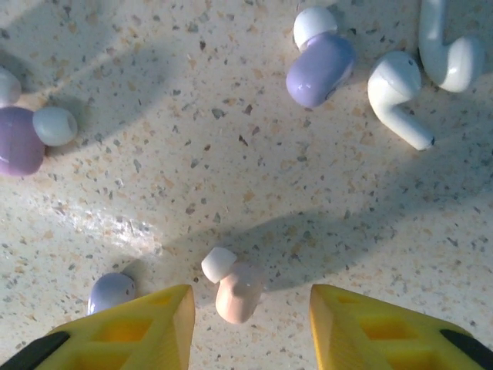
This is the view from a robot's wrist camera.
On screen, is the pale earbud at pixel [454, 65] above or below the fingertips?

Above.

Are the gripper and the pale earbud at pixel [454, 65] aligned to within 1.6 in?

Nope

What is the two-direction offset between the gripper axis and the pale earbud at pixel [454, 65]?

58 mm to the right, then 66 mm up.

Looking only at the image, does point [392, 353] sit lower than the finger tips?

Yep.

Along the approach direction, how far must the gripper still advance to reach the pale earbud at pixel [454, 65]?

Approx. 24 mm.

